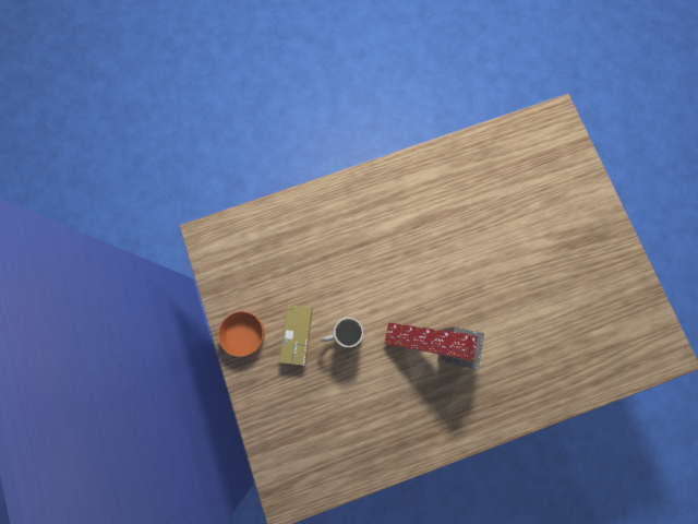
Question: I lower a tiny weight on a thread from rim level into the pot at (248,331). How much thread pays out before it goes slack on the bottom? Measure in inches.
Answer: 1.7 inches

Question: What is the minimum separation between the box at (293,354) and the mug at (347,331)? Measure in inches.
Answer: 1.4 inches

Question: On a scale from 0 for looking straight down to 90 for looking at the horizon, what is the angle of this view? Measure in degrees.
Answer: 10°

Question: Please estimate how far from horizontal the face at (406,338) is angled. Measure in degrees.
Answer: 50°

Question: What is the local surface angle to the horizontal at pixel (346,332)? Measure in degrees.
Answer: 0°

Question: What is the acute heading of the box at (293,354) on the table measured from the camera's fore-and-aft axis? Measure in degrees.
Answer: 9°

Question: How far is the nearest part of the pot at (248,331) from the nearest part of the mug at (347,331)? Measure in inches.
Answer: 5.7 inches

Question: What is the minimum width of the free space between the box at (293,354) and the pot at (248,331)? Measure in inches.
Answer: 1.9 inches

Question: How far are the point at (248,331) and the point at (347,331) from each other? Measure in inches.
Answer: 10.1 inches

